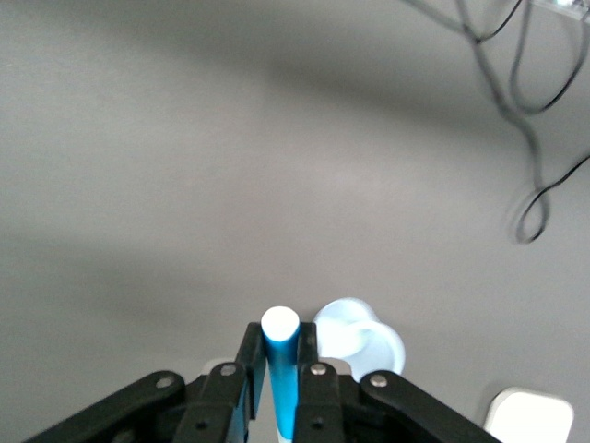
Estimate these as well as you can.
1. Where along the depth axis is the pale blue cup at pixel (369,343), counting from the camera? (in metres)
0.457 m
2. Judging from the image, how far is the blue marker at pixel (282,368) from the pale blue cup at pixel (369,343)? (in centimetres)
33.7 cm
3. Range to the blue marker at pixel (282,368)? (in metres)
0.149 m
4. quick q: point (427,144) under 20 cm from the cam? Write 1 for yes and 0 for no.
0
